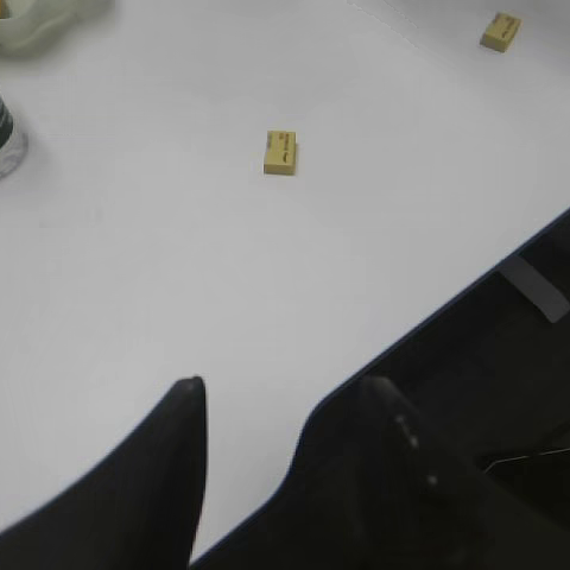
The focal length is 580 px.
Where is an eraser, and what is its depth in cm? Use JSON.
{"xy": [282, 143], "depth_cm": 42.1}
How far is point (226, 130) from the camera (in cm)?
44.5
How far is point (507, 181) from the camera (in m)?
0.41
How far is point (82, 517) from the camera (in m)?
0.07
